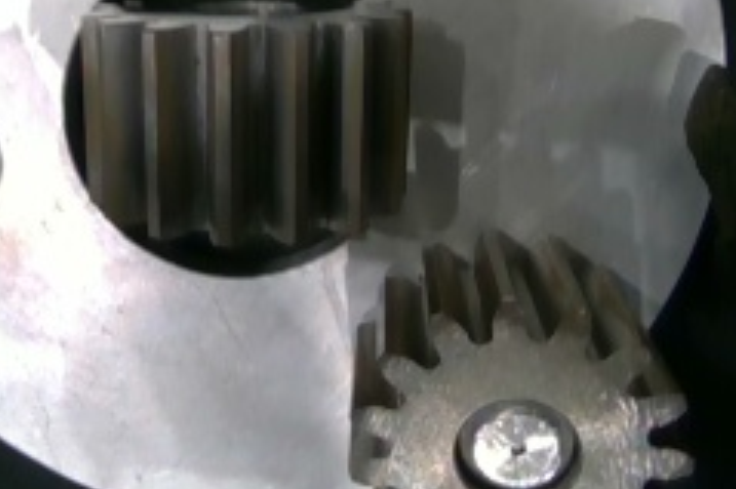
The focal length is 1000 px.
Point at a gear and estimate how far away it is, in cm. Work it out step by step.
Location: (512, 385)
Endpoints: (352, 415), (675, 415)
Size in the image = 675 - 352 = 323 px
Actual size ≈ 3.7 cm
Depth = focal length · actual size / size in the image = 1000 · 3.7 / 323 = 11.5 cm
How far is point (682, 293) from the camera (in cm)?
14.5
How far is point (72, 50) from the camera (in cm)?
14.1
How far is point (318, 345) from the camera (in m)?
0.147
